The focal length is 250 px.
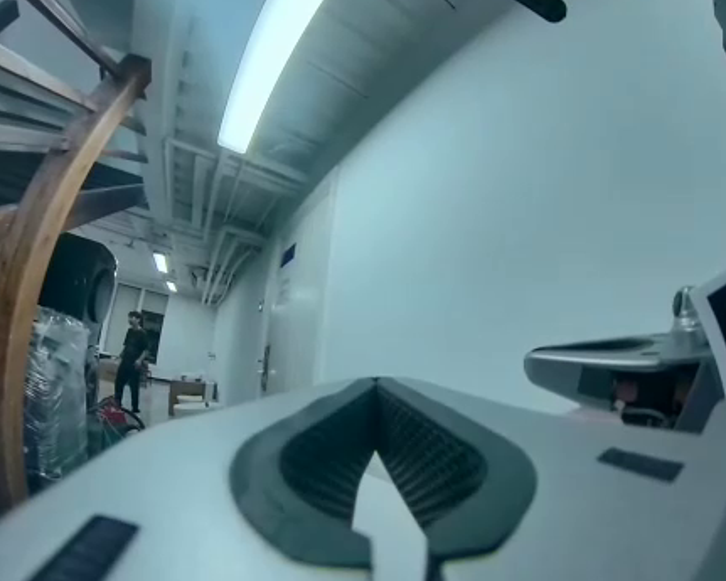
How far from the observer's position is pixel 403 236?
0.704 meters

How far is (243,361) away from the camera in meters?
1.939

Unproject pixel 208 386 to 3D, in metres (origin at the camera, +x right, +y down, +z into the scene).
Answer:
(-1.649, 1.051, 2.467)

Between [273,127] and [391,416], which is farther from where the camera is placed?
[273,127]

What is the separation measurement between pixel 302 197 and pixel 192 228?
1.155 meters

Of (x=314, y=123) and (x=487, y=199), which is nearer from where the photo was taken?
(x=487, y=199)

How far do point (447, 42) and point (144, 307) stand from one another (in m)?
3.301

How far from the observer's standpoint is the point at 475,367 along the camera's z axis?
477 millimetres

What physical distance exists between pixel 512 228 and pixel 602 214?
0.169 meters

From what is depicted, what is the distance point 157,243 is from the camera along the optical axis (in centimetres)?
207.2

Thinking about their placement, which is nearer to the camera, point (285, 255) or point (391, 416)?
point (391, 416)

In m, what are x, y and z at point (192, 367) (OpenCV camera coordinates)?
(-1.849, 0.876, 2.496)

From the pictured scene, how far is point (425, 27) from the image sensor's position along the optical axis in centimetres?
70.2

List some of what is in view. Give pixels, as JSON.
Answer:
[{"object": "curved wooden handrail", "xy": [34, 282]}]

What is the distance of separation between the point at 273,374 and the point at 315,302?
23.02 inches

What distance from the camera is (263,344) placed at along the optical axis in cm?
155.8

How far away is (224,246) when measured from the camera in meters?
2.103

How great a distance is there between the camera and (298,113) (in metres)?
1.117
